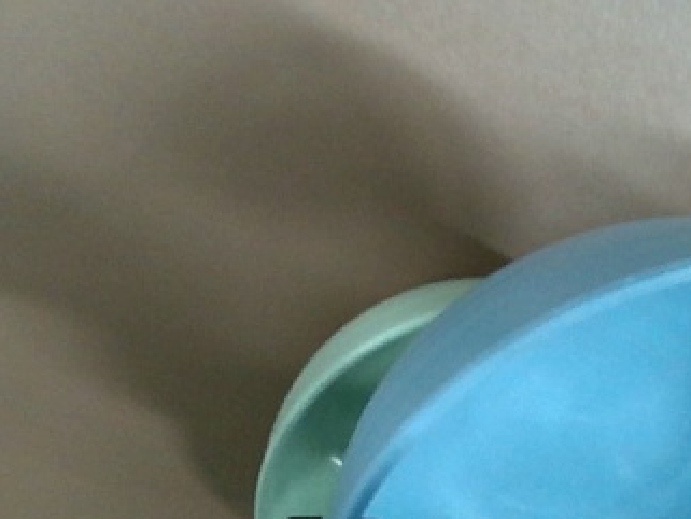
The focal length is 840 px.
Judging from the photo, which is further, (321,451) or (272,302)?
(272,302)

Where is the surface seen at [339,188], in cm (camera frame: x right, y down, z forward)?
(-0.2, -2.2, 25.9)

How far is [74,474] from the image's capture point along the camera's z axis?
29.0cm

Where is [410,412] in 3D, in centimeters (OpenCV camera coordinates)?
(1.0, 2.3, 12.6)

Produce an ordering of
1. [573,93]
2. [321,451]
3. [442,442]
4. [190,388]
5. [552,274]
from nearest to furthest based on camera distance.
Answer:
[552,274], [442,442], [321,451], [573,93], [190,388]

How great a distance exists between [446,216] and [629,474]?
0.10 m

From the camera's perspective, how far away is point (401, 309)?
0.23 meters

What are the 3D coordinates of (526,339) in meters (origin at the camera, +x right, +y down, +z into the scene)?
(0.026, 0.012, 0.120)

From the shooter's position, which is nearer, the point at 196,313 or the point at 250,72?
the point at 250,72

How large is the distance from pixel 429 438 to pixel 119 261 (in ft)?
0.40

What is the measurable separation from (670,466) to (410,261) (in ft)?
0.35

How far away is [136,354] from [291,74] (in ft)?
0.34

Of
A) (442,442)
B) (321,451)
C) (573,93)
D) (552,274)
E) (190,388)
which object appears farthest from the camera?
(190,388)

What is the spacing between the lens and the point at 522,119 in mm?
257

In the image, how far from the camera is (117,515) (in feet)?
0.98

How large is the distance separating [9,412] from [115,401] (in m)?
0.03

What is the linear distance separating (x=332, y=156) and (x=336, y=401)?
77 mm

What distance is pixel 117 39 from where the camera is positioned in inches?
9.21

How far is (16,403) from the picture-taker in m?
0.28

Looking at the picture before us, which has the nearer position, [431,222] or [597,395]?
[597,395]

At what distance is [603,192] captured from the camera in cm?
27.1

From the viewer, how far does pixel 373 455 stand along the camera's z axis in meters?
0.13

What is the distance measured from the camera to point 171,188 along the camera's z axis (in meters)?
0.25
